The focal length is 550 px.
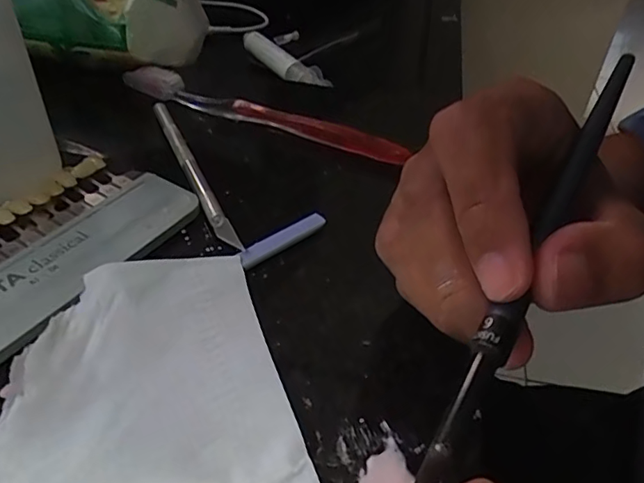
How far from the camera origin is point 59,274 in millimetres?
215

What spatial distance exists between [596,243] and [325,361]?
0.102m

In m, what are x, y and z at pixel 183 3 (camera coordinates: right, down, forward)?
(-0.090, -0.155, 0.355)

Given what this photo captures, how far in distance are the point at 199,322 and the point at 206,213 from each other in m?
0.065

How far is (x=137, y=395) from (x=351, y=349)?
7.6 centimetres

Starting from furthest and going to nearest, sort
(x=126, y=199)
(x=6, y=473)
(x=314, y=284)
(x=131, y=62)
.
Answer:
(x=131, y=62), (x=126, y=199), (x=314, y=284), (x=6, y=473)

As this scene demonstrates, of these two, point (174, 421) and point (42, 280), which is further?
point (42, 280)

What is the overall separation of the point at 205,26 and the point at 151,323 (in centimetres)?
27.5

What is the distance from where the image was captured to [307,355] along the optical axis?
0.654 feet

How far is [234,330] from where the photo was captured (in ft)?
0.672

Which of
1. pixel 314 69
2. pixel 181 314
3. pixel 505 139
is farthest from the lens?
pixel 314 69

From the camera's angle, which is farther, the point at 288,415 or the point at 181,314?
the point at 181,314

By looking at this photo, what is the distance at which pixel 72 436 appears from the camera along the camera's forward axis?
0.168 meters

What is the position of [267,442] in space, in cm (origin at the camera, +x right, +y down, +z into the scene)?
(-1.7, 6.2, 16.7)

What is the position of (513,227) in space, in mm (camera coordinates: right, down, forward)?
(45, -3, 128)

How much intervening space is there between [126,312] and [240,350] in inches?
1.76

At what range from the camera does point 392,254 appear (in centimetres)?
16.2

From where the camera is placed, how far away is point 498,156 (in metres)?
0.132

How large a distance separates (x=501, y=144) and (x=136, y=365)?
0.458ft

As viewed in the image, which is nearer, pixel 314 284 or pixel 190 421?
pixel 190 421

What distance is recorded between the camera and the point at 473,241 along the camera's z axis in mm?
133

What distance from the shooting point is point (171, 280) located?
21.3 cm

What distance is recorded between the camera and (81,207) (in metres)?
0.250
